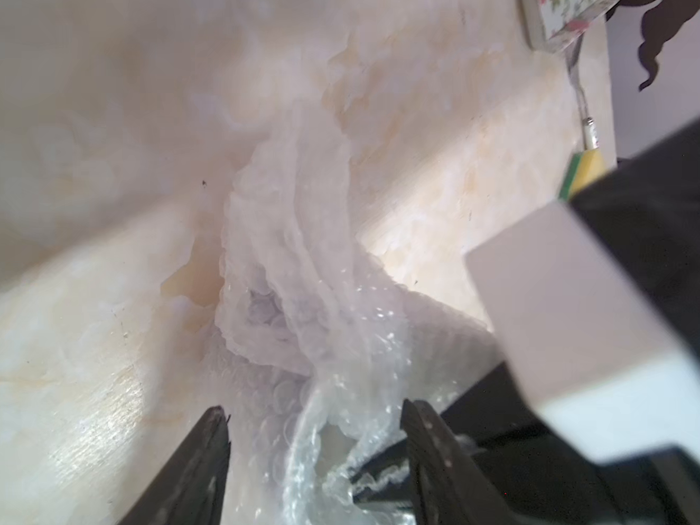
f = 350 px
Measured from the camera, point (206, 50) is 6.2 inches away.
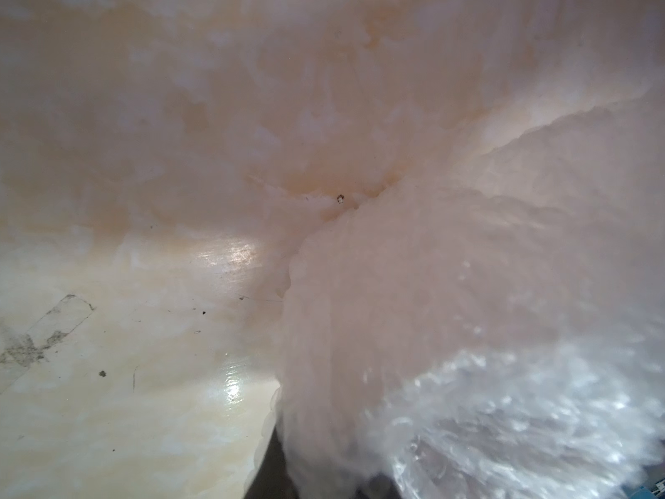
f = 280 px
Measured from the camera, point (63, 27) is 3.0 inches away.
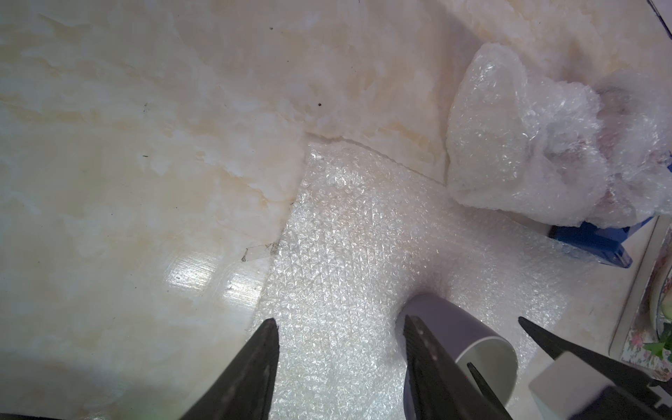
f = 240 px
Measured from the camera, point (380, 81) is 9.3 inches away.
